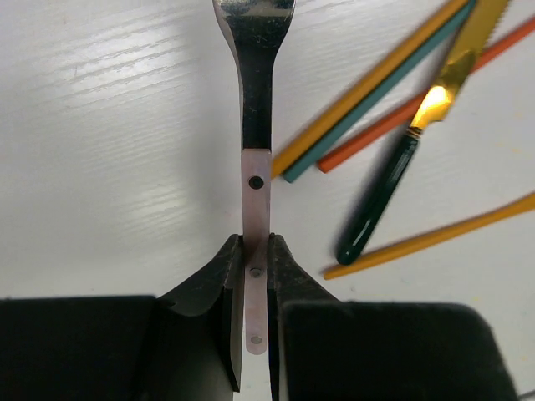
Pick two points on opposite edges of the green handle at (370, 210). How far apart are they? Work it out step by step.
Physical size ≈ 8.1 cm
Edges: (341, 264), (412, 134)
Size in the image = sqrt((412 - 341)^2 + (264 - 134)^2) = 148 px
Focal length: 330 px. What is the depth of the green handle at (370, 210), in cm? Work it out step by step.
Distance from the camera = focal length * physical size / size in the image = 330 * 8.1 / 148 = 18.1 cm
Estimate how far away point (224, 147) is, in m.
0.159
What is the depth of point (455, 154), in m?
0.182
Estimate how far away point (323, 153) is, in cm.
17.0
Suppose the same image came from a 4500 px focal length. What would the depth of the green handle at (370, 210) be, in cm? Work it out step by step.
Distance from the camera = focal length * physical size / size in the image = 4500 * 8.1 / 148 = 246.3 cm
